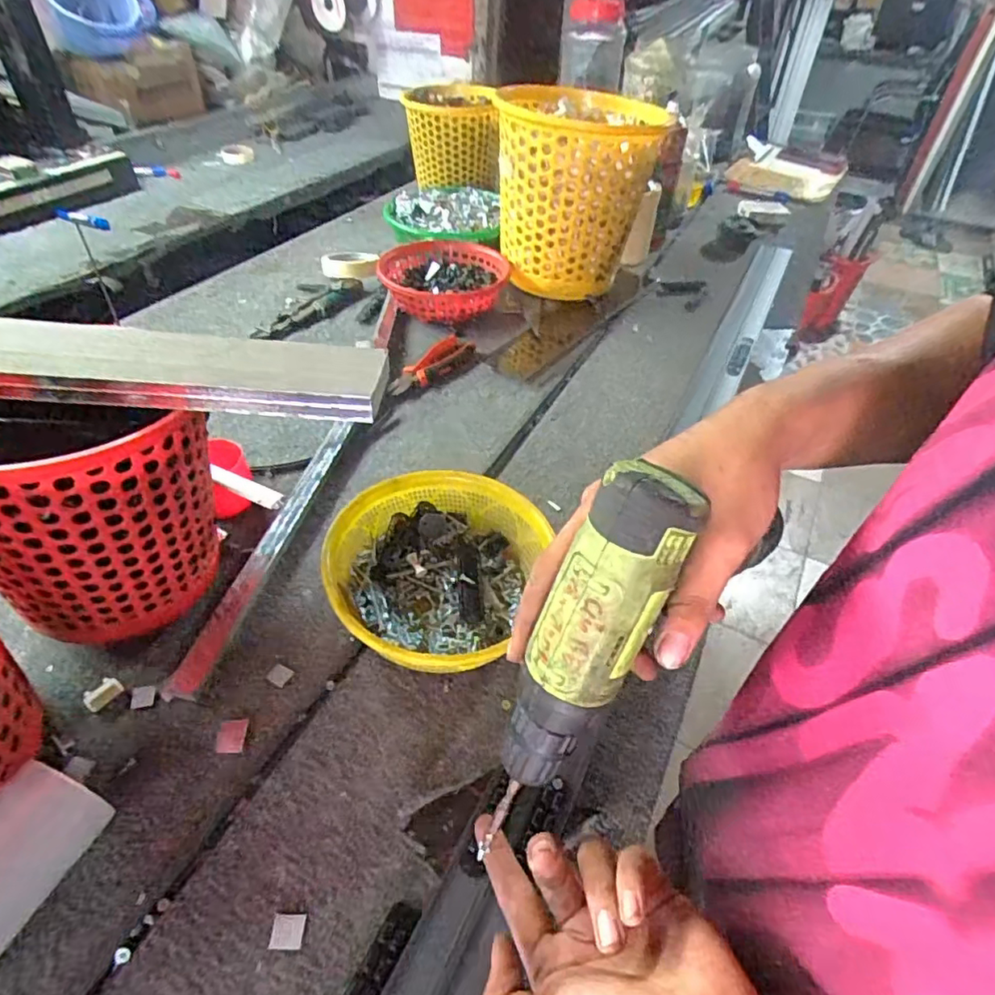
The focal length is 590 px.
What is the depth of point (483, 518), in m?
0.472
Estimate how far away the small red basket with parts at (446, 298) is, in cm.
88.6
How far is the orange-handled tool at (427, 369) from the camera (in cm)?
77.4
